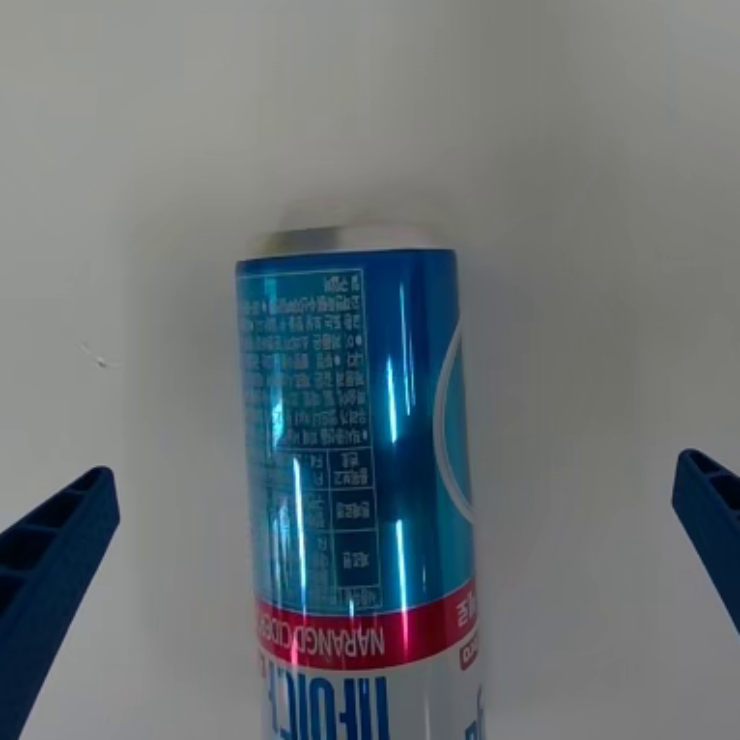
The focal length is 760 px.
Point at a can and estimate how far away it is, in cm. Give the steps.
Pixel: (360, 485)
Endpoints: (254, 556), (472, 543)
Span in the image = √((472 - 254)² + (556 - 543)²) = 218 px
Real span ≈ 4.9 cm
Distance = focal length · real span / span in the image = 760 · 4.9 / 218 = 17.1 cm
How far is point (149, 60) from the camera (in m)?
0.222
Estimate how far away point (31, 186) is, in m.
0.227
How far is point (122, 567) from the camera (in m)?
0.219
